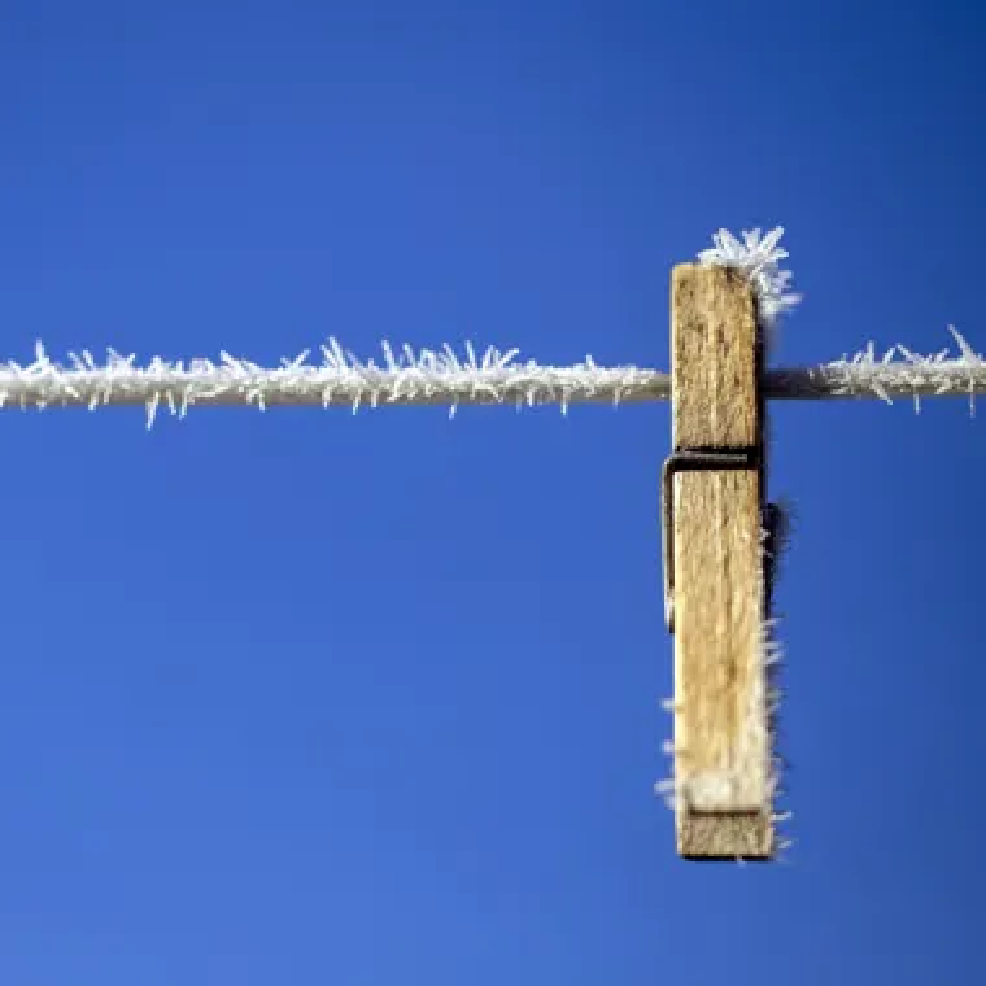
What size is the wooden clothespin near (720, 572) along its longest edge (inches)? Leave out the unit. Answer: 2.8
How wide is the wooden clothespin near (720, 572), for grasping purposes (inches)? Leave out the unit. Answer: 0.5
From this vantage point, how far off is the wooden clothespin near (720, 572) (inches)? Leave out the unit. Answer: 12.1
